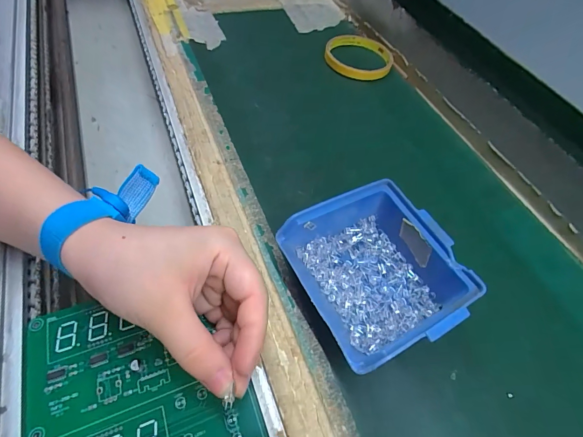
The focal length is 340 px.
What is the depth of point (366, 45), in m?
0.41
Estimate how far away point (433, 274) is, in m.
0.20
